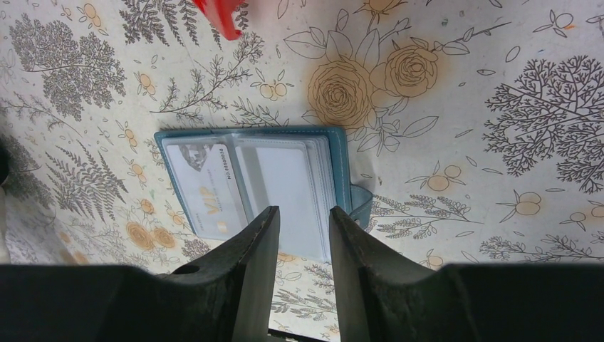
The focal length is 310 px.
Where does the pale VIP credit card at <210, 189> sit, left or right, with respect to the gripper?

left

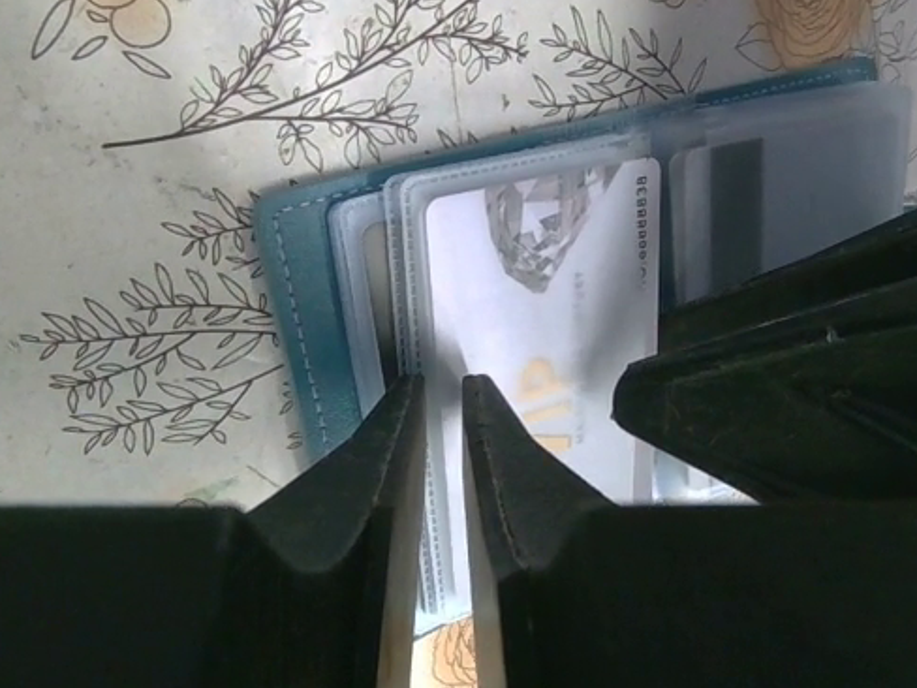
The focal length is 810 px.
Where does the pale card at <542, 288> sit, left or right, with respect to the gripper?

right

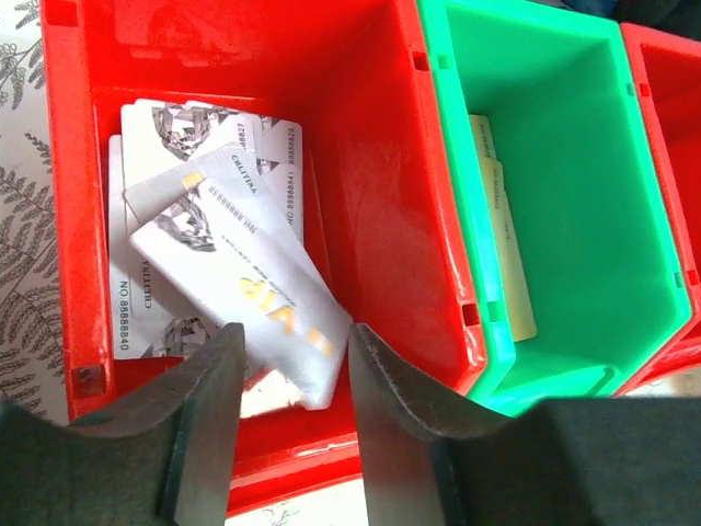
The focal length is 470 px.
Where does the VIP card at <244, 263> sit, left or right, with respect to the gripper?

left

